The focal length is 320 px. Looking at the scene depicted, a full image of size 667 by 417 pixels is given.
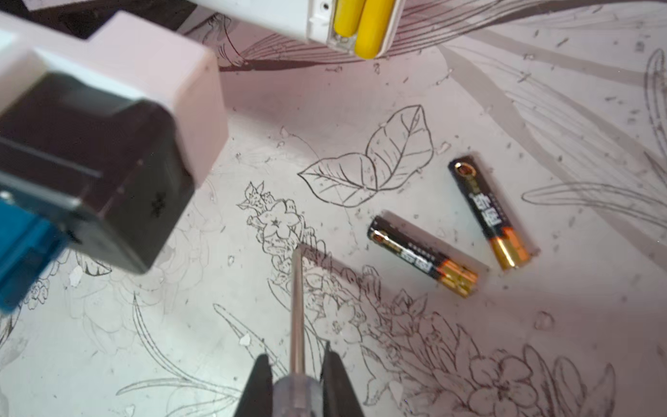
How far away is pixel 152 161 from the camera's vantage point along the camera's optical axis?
5.9 centimetres

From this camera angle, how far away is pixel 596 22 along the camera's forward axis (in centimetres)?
14.4

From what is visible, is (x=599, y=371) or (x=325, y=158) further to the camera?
(x=325, y=158)

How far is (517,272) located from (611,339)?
0.102ft

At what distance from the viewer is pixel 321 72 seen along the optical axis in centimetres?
17.6

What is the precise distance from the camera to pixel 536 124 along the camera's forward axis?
14.2cm

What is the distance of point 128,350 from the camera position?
0.563 feet

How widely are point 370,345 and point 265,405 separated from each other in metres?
0.078

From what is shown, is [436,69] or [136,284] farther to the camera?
[136,284]

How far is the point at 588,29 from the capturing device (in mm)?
145

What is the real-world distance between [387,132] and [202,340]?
13.3 centimetres

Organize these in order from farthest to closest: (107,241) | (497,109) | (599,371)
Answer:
1. (497,109)
2. (599,371)
3. (107,241)

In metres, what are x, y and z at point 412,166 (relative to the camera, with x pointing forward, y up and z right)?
(0.152, 0.018, 0.035)

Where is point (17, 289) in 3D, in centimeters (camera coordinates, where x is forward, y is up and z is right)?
(5.4, -1.4, -5.8)

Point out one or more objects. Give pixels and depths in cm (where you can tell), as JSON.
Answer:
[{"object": "worktop", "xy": [592, 357], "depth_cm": 12.2}, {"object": "screwdriver", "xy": [297, 306]}]

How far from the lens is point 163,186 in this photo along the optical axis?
0.065 metres

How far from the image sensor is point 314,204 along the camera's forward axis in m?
0.161

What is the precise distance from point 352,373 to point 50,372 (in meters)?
0.185
